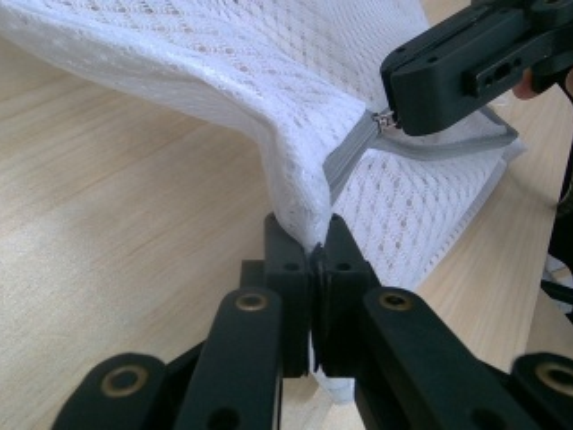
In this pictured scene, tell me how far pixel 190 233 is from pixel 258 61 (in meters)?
0.078

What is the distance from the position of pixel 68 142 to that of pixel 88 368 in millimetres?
72

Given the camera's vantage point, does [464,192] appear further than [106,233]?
Yes

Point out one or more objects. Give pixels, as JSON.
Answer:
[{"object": "white mesh", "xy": [285, 108]}]

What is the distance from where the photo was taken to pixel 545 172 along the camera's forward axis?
34.7cm

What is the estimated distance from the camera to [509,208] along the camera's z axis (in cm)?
28.4

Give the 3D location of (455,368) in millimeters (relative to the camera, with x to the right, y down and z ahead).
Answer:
(24, 22, 56)

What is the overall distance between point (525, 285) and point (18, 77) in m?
0.291

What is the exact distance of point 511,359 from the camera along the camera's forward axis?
220 millimetres

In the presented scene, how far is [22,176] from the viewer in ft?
0.370

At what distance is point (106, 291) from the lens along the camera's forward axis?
0.115 meters

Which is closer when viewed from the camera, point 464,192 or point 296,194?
point 296,194

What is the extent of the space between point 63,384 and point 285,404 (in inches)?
2.79

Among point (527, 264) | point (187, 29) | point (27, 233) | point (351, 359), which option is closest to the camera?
point (351, 359)

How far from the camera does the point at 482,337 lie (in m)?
0.212

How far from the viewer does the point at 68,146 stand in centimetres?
12.4

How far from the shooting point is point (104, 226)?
12.2cm

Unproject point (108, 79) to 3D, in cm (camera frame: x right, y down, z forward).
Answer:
(-4.6, -3.5, 9.7)
